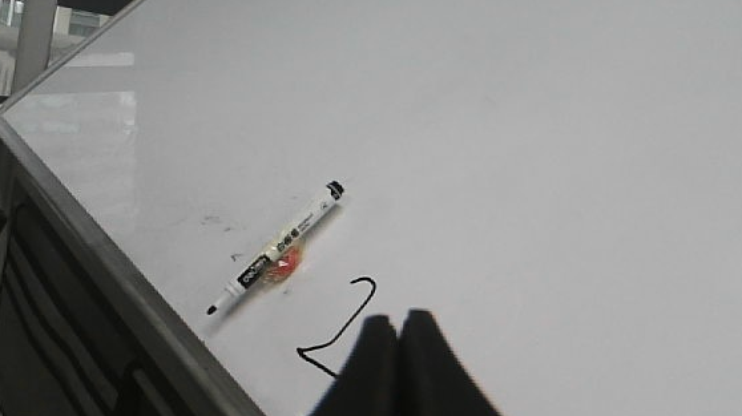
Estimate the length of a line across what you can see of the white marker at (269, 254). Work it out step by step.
Actual size: about 13.7 cm
Edge pixels: (208, 314), (340, 185)
Apparent size = sqrt((340 - 208)^2 + (314 - 185)^2) = 185 px
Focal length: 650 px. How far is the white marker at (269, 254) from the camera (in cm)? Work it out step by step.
Distance from the camera = focal length * actual size / apparent size = 650 * 13.7 / 185 = 48.1 cm
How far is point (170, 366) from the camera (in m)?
0.50
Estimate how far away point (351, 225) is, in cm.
51.0
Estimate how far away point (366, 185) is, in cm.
53.2
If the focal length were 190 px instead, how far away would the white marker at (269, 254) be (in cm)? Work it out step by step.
Distance from the camera = focal length * actual size / apparent size = 190 * 13.7 / 185 = 14.1 cm
